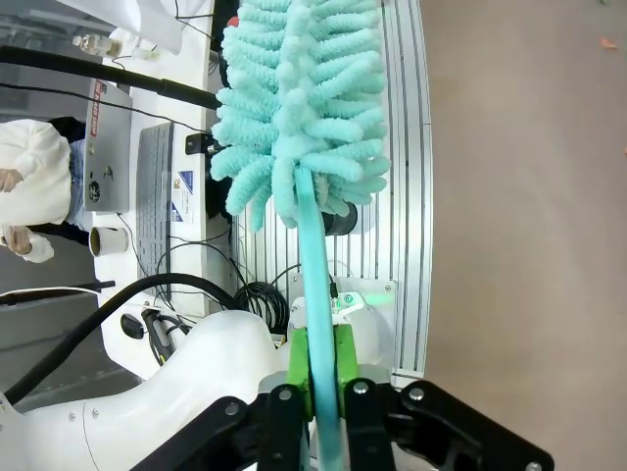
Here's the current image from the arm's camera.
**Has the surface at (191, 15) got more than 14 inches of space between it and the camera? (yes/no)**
yes

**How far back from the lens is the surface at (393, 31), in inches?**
24.4 inches

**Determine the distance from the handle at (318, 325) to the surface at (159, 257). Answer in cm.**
82.6 centimeters

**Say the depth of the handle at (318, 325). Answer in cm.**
11.8 centimeters

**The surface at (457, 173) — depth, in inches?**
18.1 inches

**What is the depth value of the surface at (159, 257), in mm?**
843 millimeters

